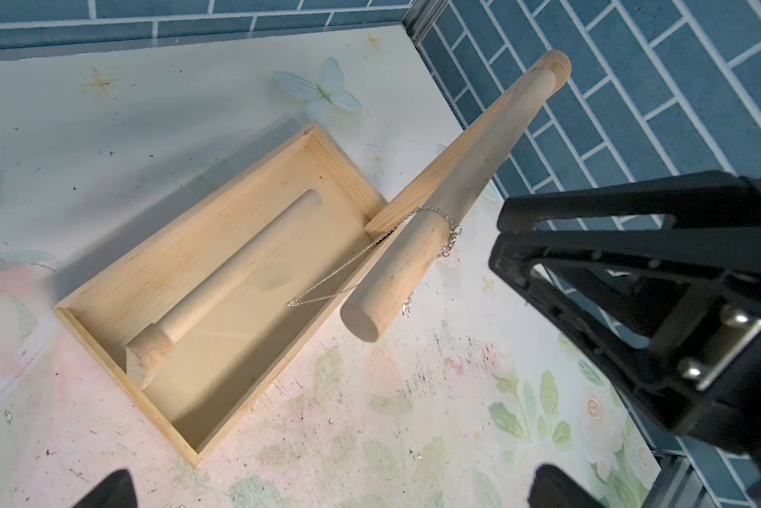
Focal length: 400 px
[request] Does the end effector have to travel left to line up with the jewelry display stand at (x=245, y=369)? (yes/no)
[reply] yes
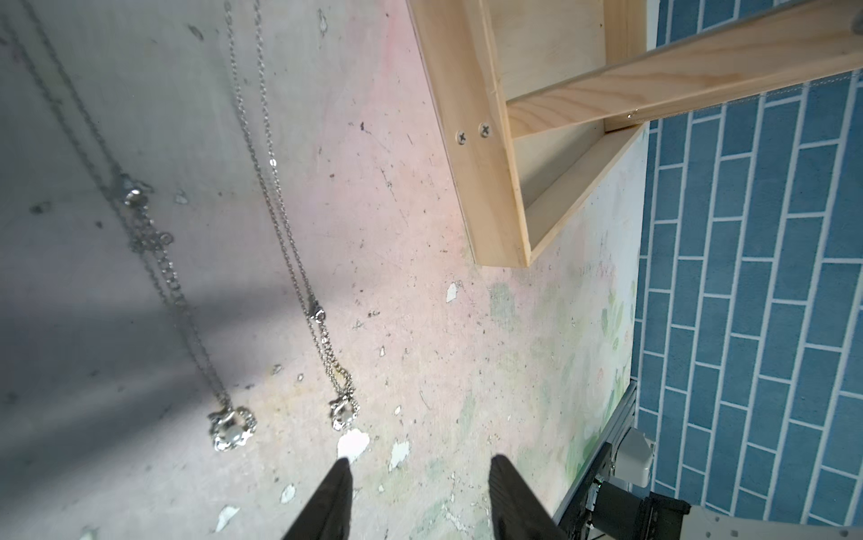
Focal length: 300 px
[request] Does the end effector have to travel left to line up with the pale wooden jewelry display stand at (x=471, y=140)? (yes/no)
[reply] no
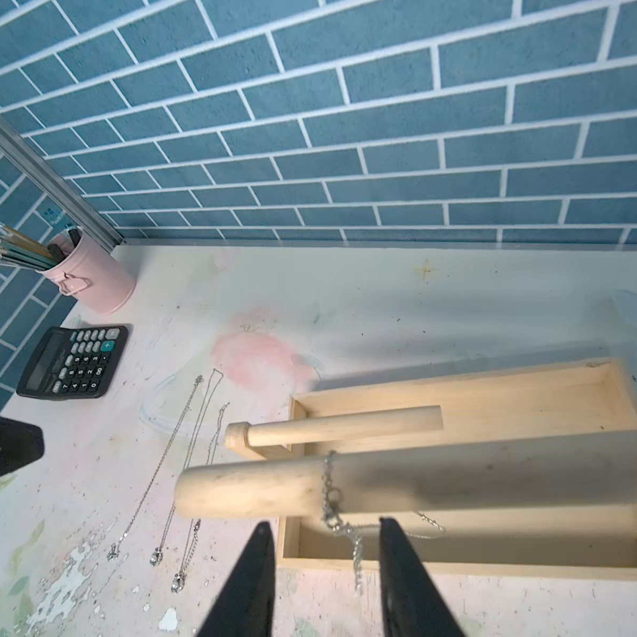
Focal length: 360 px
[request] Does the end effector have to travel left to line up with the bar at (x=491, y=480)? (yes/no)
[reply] no
